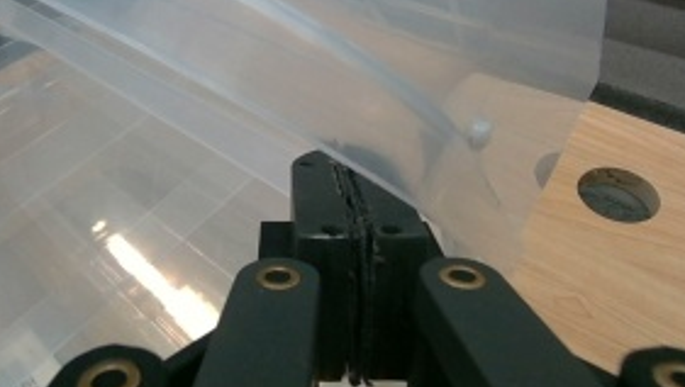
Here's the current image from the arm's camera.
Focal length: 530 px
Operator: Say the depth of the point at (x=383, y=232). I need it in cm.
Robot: 8.7
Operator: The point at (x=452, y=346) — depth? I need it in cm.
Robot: 6.7
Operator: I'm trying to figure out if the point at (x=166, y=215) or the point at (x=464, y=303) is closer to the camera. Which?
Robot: point at (x=464, y=303)
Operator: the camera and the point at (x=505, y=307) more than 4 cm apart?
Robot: yes
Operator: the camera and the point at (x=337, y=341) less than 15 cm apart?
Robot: yes
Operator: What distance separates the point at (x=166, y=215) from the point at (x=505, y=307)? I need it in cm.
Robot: 32.1
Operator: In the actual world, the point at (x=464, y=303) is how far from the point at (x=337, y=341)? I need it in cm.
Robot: 2.4
